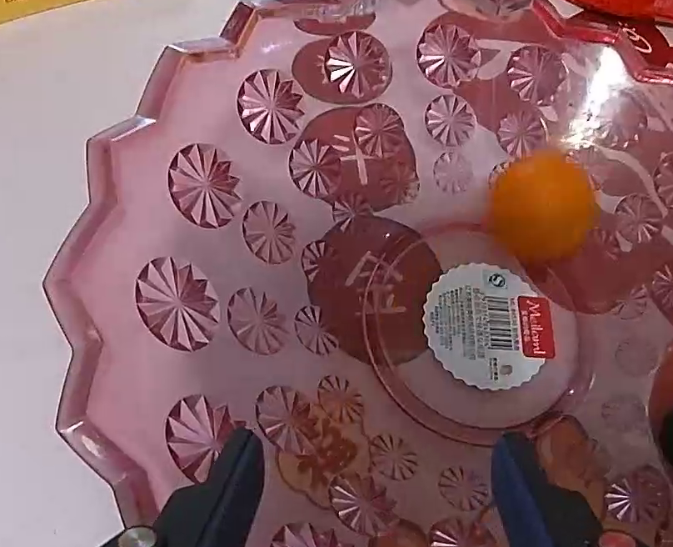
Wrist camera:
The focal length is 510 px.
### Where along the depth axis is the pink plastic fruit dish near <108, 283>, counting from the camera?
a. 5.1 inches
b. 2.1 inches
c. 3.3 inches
a.

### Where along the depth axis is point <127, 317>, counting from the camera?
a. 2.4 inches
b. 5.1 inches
b.

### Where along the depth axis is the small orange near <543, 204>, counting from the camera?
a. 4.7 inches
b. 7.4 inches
b.

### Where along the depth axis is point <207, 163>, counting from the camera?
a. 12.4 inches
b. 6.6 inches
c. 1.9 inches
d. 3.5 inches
b.

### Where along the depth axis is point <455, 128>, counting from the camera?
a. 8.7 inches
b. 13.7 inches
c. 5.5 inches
a.

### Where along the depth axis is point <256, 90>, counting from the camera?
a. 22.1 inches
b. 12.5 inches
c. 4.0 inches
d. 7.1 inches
d.

